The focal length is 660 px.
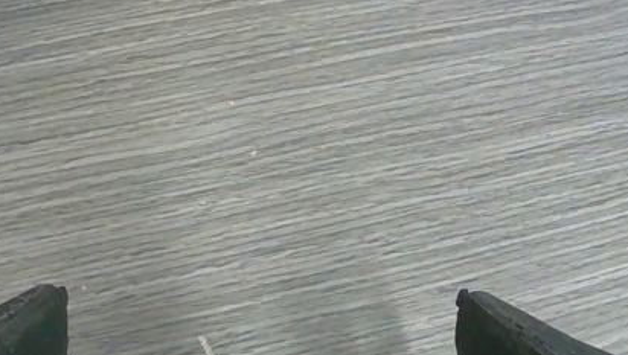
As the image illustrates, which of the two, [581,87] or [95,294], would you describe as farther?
[581,87]

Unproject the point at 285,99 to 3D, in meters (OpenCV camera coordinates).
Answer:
(-0.010, -0.025, 0.218)

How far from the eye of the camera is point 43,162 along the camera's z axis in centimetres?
19.8

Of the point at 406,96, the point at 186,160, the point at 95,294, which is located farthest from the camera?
the point at 406,96

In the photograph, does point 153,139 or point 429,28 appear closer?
point 153,139

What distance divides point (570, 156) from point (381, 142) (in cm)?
6.3

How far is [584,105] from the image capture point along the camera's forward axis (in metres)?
0.231

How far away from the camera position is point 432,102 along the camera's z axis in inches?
8.83

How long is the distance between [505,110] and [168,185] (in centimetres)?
11.4

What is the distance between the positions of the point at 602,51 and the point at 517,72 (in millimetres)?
34

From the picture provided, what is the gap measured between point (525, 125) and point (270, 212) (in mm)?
91

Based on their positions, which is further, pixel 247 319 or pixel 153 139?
pixel 153 139

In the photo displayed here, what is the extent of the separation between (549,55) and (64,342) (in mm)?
187

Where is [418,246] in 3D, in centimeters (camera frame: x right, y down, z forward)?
(3.1, 2.1, 20.1)

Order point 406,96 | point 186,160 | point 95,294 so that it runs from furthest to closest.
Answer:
point 406,96
point 186,160
point 95,294

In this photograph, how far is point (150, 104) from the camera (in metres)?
0.211

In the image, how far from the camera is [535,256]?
0.204 metres

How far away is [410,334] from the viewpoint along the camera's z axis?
0.618 ft

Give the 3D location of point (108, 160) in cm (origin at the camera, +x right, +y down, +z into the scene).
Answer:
(-6.3, -0.5, 20.0)

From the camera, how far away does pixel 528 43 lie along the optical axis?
240 millimetres

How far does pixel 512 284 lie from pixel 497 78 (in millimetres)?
74

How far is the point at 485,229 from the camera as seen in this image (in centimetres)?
20.6

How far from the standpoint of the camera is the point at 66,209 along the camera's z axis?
0.192 m
